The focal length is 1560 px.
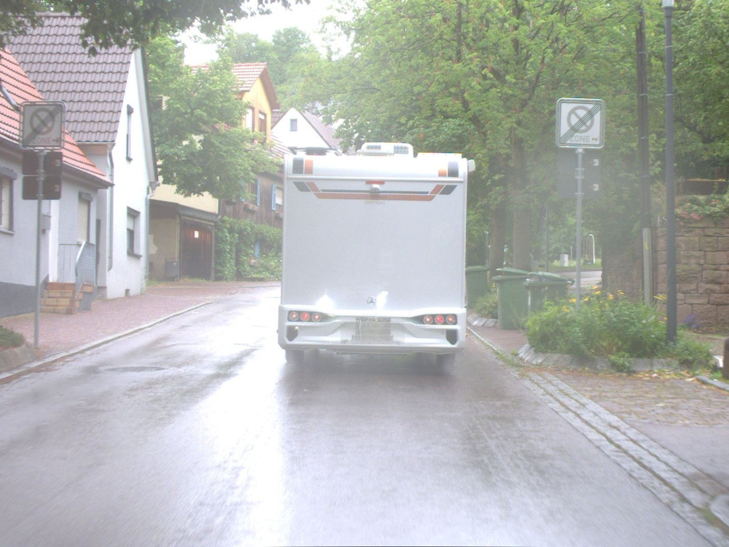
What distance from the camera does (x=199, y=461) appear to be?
11086 mm

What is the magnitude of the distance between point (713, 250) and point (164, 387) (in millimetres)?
15456

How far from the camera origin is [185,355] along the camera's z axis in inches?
839

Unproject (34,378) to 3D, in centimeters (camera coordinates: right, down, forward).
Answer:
(-371, 117, 1764)

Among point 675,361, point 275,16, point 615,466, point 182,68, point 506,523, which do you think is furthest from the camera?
point 182,68

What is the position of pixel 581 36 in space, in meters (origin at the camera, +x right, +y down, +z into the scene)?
(4.26, -4.60, 30.49)

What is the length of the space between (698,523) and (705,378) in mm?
10210

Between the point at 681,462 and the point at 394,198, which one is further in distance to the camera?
the point at 394,198

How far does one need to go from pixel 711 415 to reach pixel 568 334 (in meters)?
5.60

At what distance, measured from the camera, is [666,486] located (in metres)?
10.1

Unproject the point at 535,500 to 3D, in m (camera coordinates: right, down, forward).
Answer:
(1.05, 1.38, 9.53)

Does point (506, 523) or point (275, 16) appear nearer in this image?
point (506, 523)

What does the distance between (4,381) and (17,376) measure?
62cm

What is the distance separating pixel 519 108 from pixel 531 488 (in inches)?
852

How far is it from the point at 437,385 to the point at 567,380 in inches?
63.7

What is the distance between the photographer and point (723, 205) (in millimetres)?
29695

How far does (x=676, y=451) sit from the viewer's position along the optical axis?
39.3 ft

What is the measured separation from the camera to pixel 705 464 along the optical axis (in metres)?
11.2

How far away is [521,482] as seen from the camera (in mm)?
10130

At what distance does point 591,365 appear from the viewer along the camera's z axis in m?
19.6

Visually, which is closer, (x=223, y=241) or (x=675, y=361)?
(x=675, y=361)

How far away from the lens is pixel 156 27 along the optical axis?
19296mm

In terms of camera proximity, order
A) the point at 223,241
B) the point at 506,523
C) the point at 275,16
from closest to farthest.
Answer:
the point at 506,523, the point at 275,16, the point at 223,241
